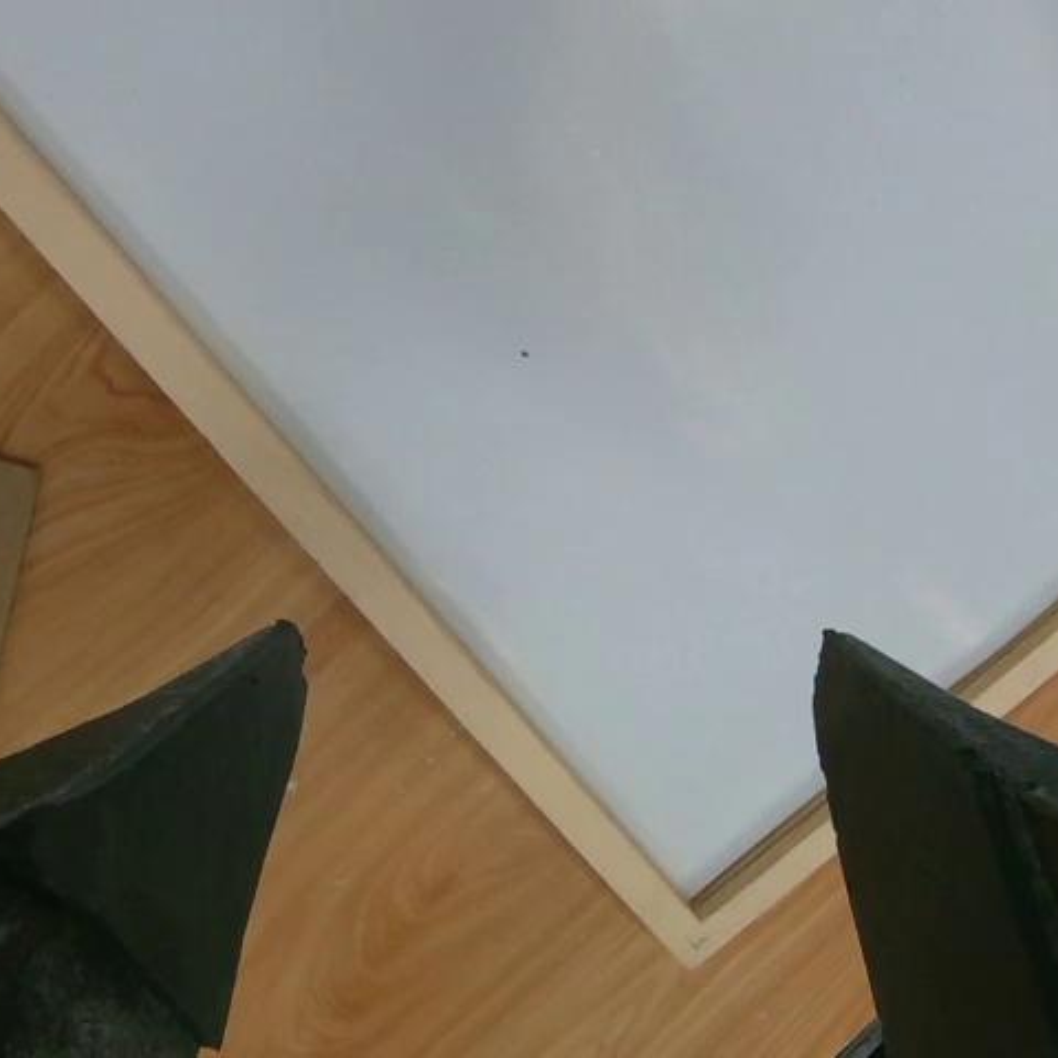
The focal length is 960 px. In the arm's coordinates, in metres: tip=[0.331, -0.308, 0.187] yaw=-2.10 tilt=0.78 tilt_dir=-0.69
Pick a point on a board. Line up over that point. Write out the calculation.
Board: at (693, 898)
Spot straight below the gripper: (483, 538)
Error right in the image ≈ 0.077 m
Error up in the image ≈ -0.134 m
Image right, in the arm's axes = (cos(yaw), sin(yaw)) = (cos(-2.10), sin(-2.10)) = (-0.505, -0.863)
Image up, in the arm's axes = (-sin(yaw), cos(yaw)) = (0.863, -0.505)
Move = error right * image right + error up * image up = 0.077 * (-0.505, -0.863) + (-0.134) * (0.863, -0.505) = (-0.155, 0.001) m
Target = tip + move = (0.331, -0.308) + (-0.155, 0.001) = (0.176, -0.307) m
Length of the move = sqrt((-0.155)^2 + 0.001^2) = 0.155 m
Lined up before the move (within 0.02 m)? 0.155 >= 0.02, so no
